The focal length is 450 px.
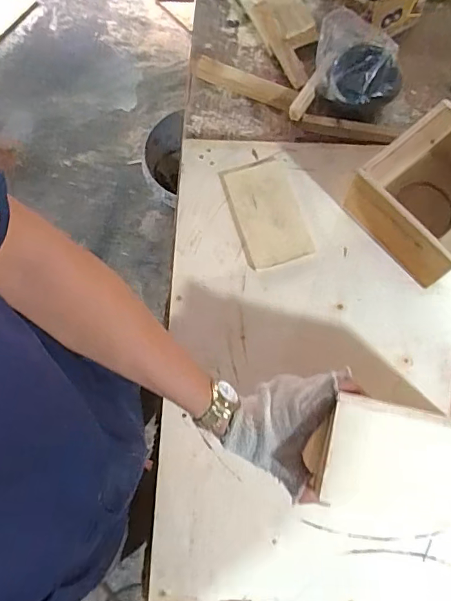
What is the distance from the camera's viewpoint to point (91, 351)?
431 mm

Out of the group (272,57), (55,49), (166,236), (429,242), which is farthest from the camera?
(55,49)

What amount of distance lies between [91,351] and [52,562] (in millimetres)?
180

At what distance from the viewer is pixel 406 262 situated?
60.9 centimetres

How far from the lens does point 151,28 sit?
1653mm

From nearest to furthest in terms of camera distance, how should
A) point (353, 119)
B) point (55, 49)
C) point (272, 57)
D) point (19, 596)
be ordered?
1. point (19, 596)
2. point (353, 119)
3. point (272, 57)
4. point (55, 49)

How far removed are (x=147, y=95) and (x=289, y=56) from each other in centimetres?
99.3

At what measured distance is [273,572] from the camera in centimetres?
53.7

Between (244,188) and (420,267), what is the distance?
272mm

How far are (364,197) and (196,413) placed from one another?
13.62 inches

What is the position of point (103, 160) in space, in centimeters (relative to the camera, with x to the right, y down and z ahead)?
(-41.7, -48.4, 157.7)

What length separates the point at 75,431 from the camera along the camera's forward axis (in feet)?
1.23

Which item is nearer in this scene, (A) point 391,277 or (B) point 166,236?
(A) point 391,277

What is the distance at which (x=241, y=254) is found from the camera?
2.101 ft

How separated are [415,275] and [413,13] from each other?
0.43 metres

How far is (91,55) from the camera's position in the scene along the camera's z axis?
1661 mm

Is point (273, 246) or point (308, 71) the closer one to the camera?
point (273, 246)

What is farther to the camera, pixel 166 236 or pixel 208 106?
pixel 166 236

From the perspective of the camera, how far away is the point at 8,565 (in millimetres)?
344

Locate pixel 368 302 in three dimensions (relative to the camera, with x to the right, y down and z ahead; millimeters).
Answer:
(199, 2, 609)

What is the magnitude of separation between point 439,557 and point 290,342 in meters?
0.32

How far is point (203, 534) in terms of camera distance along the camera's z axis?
0.55m

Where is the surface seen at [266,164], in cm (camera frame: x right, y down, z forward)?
(6.2, -20.3, 66.4)
